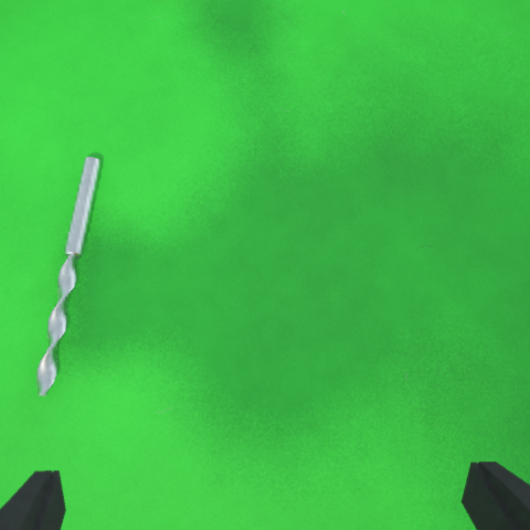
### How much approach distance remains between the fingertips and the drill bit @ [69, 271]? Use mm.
Roughly 88 millimeters.

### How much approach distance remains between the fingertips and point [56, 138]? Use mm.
Roughly 128 millimeters.

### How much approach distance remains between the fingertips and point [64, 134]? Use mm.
Roughly 129 millimeters.

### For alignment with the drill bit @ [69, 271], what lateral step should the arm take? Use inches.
Estimate: 2.2 inches left.

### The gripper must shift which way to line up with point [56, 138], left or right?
It's left for point [56, 138].

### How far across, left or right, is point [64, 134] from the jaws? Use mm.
Maybe 62 millimeters left.

